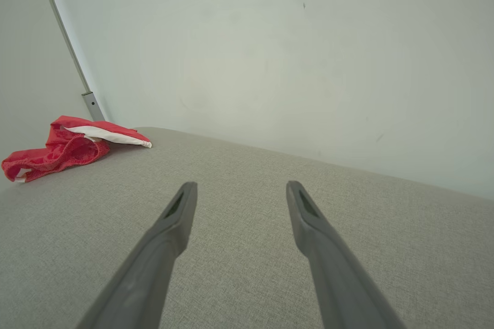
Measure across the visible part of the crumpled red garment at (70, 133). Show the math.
Physical size ≈ 9.4 cm
Edges: (65, 116), (79, 165)
Size in the image = √((79 - 65)² + (165 - 116)²) = 51 px
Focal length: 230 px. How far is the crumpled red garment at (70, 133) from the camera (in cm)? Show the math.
Depth = focal length × physical size / size in the image = 230 × 9.4 / 51 = 42.4 cm
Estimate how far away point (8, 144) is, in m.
0.75
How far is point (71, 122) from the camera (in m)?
0.41
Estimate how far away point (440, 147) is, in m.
0.40
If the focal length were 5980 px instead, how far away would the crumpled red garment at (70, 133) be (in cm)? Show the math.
Depth = focal length × physical size / size in the image = 5980 × 9.4 / 51 = 1102.2 cm
